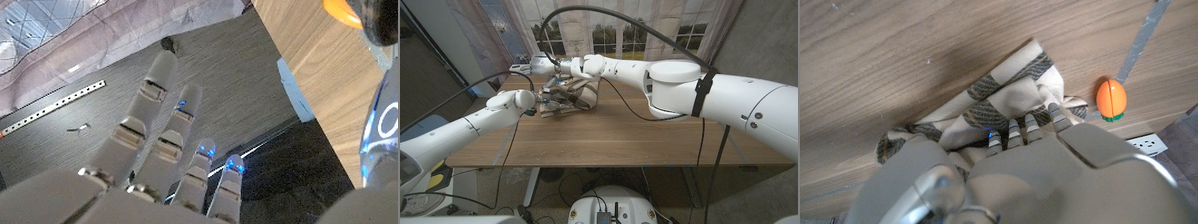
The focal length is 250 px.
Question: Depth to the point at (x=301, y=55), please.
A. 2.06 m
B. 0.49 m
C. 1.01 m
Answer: B

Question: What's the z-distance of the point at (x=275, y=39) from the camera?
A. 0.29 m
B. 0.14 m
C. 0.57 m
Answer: C

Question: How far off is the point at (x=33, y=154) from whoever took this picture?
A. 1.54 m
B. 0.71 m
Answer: A

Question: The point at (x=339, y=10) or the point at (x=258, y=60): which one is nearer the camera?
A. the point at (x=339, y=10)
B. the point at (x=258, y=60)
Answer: A

